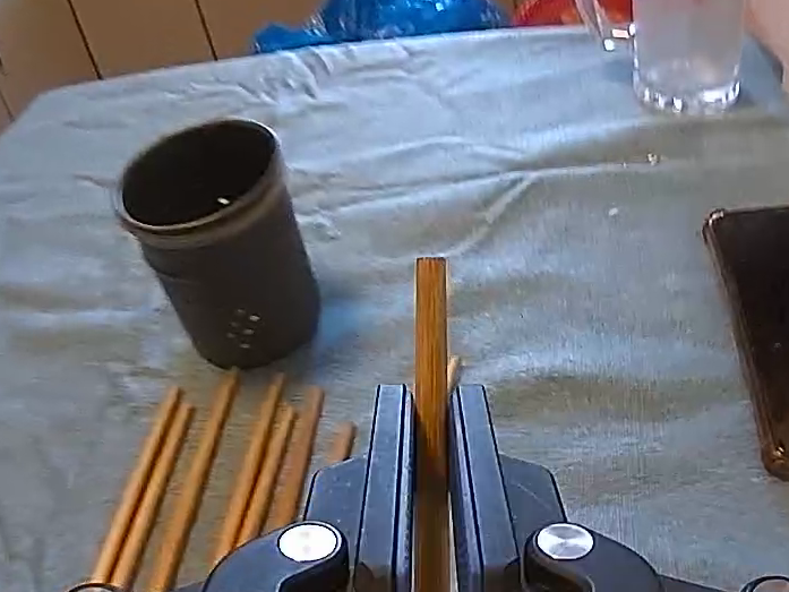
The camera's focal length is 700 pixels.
After spinning the image a half circle, would the dark round cup near (177, 200) lie left or right of centre? right
Which half, bottom or top, does the dark round cup near (177, 200) occupy after the frame is given a three-quarter turn clockwise? bottom
